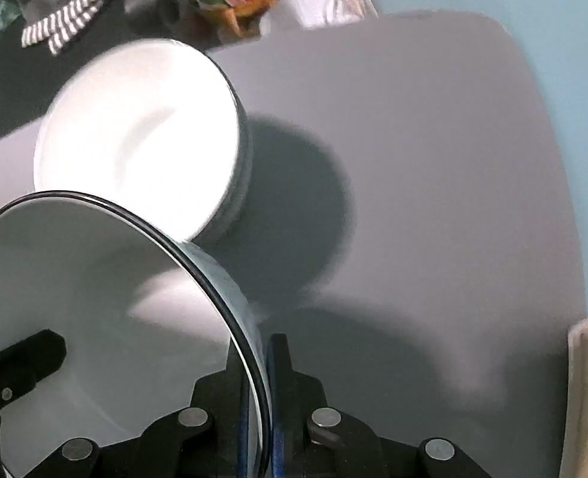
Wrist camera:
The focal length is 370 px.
Please report the distance between the lens and the spot at pixel column 369, row 79.
[1] 66.6 centimeters
[2] 117.1 centimeters
[3] 37.9 centimeters
[4] 21.5 centimeters
4
distance from the spot at pixel column 445, row 339 to the spot at pixel column 199, row 177?
[1] 17.3 centimeters
[2] 104.9 centimeters
[3] 31.6 centimeters
[4] 57.6 centimeters
1
How far does the camera sit from the spot at pixel column 199, row 177?
[1] 4.8 centimeters
[2] 12.9 centimeters
[3] 21.0 centimeters
[4] 7.9 centimeters
3
What's the camera's distance to the spot at pixel column 551, row 109?
[1] 30.5 centimeters
[2] 19.5 centimeters
2
From where this photo was taken, how far away is the spot at pixel column 526, row 273?
[1] 12.9 centimeters
[2] 30.2 centimeters
[3] 19.7 centimeters
3
Length of the straight line joining the spot at pixel column 551, row 109 and the spot at pixel column 292, row 219?
[1] 4.2 centimeters
[2] 9.0 centimeters
[3] 19.5 centimeters
3
How far from the spot at pixel column 365, row 404 is the spot at pixel column 369, row 79?
[1] 40.6 centimeters
[2] 9.7 centimeters
[3] 19.8 centimeters
[4] 83.2 centimeters
3
